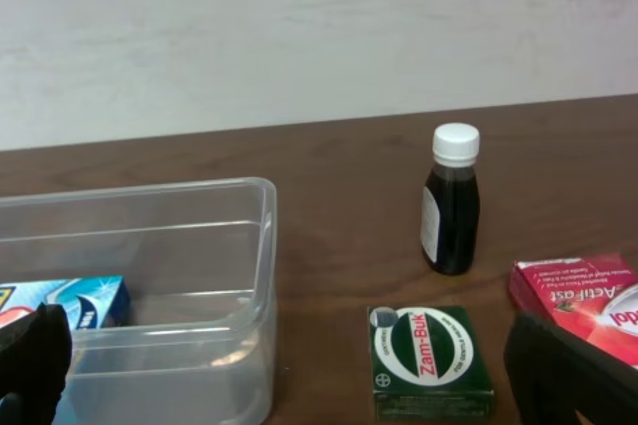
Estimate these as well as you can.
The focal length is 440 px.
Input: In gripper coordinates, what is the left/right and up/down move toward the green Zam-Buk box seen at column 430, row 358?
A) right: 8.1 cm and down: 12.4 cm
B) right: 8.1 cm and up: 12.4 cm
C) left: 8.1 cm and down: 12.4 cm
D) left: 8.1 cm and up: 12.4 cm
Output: A
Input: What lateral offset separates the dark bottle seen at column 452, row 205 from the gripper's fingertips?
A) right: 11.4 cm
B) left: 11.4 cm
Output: A
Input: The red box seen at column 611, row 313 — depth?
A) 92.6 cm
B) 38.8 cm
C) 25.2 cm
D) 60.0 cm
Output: C
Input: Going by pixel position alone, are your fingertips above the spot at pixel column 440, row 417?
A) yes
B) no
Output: A
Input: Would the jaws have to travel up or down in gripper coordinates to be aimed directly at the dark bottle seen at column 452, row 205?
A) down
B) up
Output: A
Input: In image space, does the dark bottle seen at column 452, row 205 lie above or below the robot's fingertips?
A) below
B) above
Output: B
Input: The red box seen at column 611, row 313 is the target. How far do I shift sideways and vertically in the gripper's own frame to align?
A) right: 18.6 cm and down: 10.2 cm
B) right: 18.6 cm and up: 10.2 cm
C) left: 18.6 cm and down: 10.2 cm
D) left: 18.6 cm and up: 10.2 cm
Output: A
